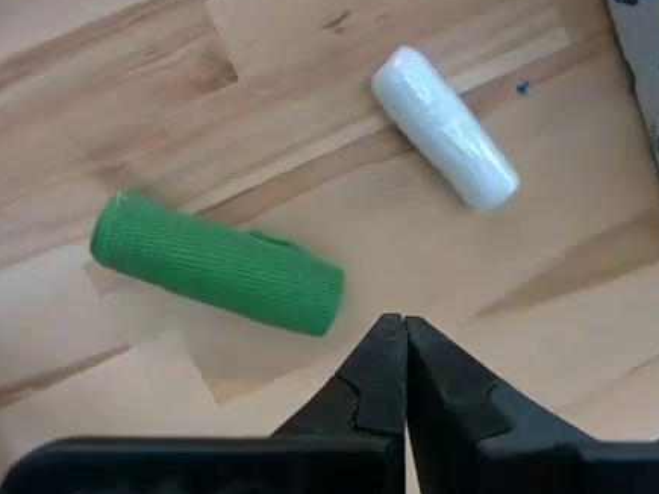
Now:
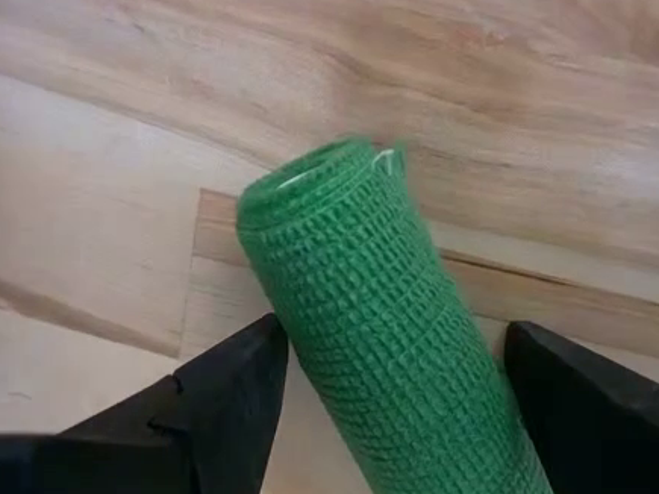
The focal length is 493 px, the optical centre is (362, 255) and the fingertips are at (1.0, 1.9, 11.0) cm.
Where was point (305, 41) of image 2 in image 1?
[79, 175]
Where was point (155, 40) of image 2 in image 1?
[19, 218]
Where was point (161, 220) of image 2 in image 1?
[74, 293]
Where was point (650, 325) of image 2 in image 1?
[302, 176]
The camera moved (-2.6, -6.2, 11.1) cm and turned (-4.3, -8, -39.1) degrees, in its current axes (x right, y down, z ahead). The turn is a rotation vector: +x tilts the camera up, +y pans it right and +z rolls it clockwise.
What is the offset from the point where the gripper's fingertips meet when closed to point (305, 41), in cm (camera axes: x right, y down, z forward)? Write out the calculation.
Match in image 1: (79, 175)
Lens distortion: small, but the point shifts too little to triangulate reliably
Depth by eye ≈ 9.2 cm
Right of the camera = (x - centre x) · depth / focal length = (305 - 362) · 9.2 / 493 = -1.1 cm
Down from the camera = (y - centre y) · depth / focal length = (41 - 255) · 9.2 / 493 = -4.0 cm
From the fingertips = (right, down, depth) - fingertips = (-1.1, -4.0, 9.2) - (1.0, 1.9, 11.0) = (-2.1, -5.9, -1.8) cm
Is that point where the fingertips would close? no
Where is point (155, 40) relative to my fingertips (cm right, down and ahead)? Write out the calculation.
Match in image 1: (19, 218)
Lens distortion: too large to triangulate
Depth by eye ≈ 9.7 cm
Right of the camera = (x - centre x) · depth / focal length = (155 - 362) · 9.7 / 493 = -4.1 cm
Down from the camera = (y - centre y) · depth / focal length = (40 - 255) · 9.7 / 493 = -4.2 cm
From the fingertips = (right, down, depth) - fingertips = (-4.1, -4.2, 9.7) - (1.0, 1.9, 11.0) = (-5.1, -6.1, -1.3) cm
Is that point where the fingertips would close? no
